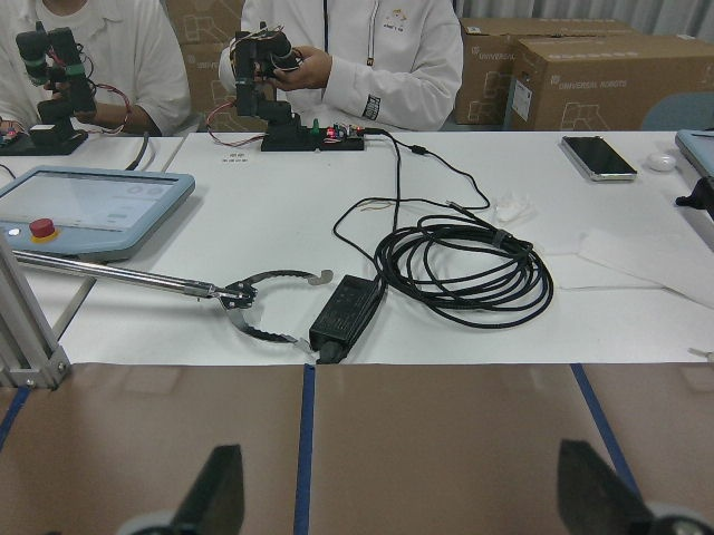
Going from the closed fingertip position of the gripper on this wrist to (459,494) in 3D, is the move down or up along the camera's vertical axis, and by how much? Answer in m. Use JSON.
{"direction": "down", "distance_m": 0.105}

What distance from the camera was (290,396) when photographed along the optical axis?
439mm

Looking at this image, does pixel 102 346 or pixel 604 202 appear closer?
pixel 102 346

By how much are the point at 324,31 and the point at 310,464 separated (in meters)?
1.084

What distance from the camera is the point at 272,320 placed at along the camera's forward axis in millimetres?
621

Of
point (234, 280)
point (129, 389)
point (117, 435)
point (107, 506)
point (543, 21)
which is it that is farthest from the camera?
point (543, 21)

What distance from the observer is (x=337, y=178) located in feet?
2.959

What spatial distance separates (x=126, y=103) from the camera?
3.824ft

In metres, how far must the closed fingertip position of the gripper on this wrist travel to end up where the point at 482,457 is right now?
0.262

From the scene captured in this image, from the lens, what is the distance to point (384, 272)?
0.678 meters

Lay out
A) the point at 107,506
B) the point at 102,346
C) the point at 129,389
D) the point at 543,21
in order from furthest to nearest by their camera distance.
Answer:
the point at 543,21, the point at 102,346, the point at 129,389, the point at 107,506

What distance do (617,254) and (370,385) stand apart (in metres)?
0.460

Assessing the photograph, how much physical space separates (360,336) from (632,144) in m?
0.734

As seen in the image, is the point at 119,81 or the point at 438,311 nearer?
the point at 438,311

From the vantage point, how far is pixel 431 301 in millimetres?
633

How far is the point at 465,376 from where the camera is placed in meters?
0.454

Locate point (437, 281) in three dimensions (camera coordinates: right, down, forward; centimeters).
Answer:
(9.7, 1.7, 64.4)

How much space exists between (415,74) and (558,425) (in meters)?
1.009

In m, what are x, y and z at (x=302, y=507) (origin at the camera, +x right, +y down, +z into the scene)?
(-0.040, 0.169, 0.364)

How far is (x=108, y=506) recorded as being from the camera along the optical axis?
1.196 ft

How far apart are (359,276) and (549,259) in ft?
0.864

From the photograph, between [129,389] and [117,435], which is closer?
[117,435]

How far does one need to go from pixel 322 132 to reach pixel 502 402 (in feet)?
2.342

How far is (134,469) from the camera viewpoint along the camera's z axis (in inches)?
15.22

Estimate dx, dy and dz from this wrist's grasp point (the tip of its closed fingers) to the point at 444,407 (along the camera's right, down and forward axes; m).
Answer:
(0.059, 0.058, 0.269)

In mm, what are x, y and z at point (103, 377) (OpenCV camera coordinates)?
(-223, 96, 452)

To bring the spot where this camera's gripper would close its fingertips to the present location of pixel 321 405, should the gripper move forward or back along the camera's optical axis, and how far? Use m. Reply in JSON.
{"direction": "forward", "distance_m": 0.272}
